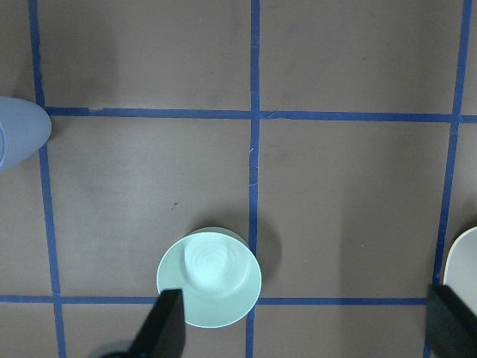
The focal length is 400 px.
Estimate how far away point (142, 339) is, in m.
0.11
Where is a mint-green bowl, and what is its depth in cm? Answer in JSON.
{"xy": [211, 263], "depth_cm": 49.5}
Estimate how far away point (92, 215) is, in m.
0.48
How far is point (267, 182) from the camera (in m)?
0.48
